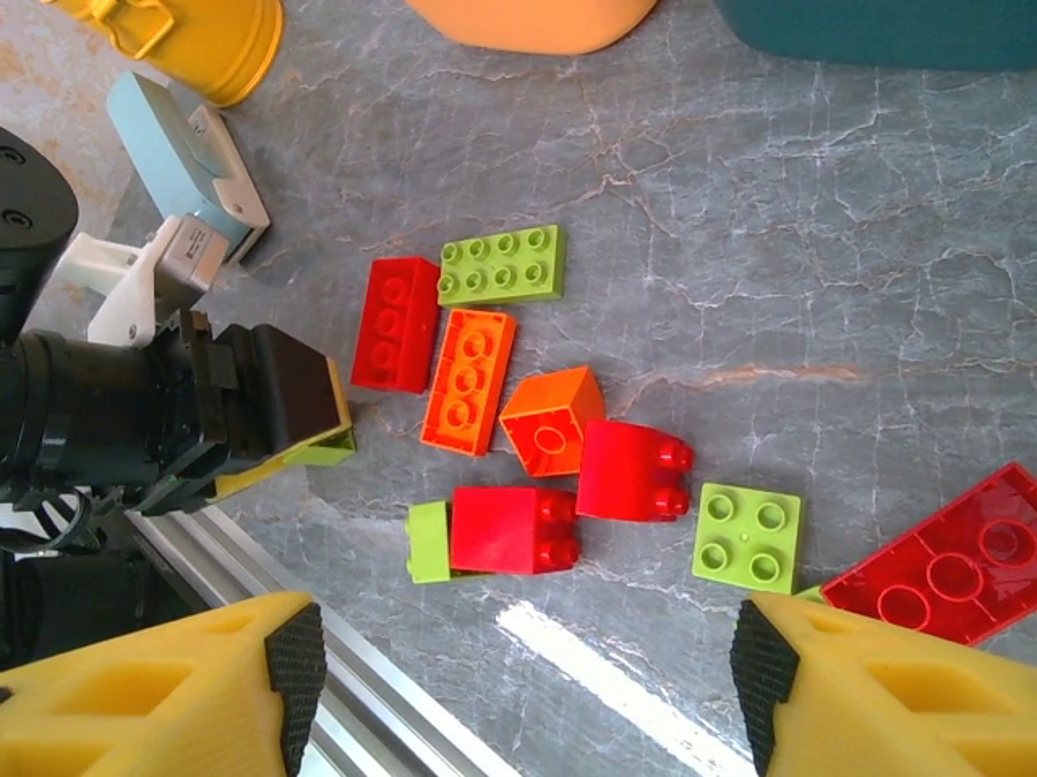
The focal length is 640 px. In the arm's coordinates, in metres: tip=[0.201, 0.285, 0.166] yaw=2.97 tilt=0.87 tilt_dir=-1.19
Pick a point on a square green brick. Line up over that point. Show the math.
Square green brick: at (747, 538)
Spot straight below the gripper: (747, 581)
Gap right in the picture ~ 0.001 m
Gap up in the picture ~ 0.013 m
Picture right, in the arm's axes = (cos(yaw), sin(yaw)) = (cos(2.97), sin(2.97)) = (-0.985, 0.171)
Picture up, in the arm's axes = (-sin(yaw), cos(yaw)) = (-0.171, -0.985)
Move = gap right * picture right + gap up * picture up = 0.001 * (-0.985, 0.171) + 0.013 * (-0.171, -0.985) = (-0.003, -0.013) m
New position = tip + move = (0.201, 0.285) + (-0.003, -0.013) = (0.198, 0.272) m
Distance to move = sqrt((-0.003)**2 + (-0.013)**2) = 0.013 m
Lined up to begin with (within 0.02 m)? 0.013 < 0.02, so yes
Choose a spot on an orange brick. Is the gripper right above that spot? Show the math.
Orange brick: at (545, 416)
Spot straight below the gripper: (747, 581)
Gap right in the picture ~ -0.068 m
Gap up in the picture ~ 0.059 m
Picture right, in the arm's axes = (cos(yaw), sin(yaw)) = (cos(2.97), sin(2.97)) = (-0.985, 0.171)
Picture up, in the arm's axes = (-sin(yaw), cos(yaw)) = (-0.171, -0.985)
Move = gap right * picture right + gap up * picture up = -0.068 * (-0.985, 0.171) + 0.059 * (-0.171, -0.985) = (0.057, -0.070) m
New position = tip + move = (0.201, 0.285) + (0.057, -0.070) = (0.258, 0.215) m
Distance to move = sqrt(0.057**2 + (-0.070)**2) = 0.090 m
Lined up (within 0.02 m)? 0.090 >= 0.02, so no
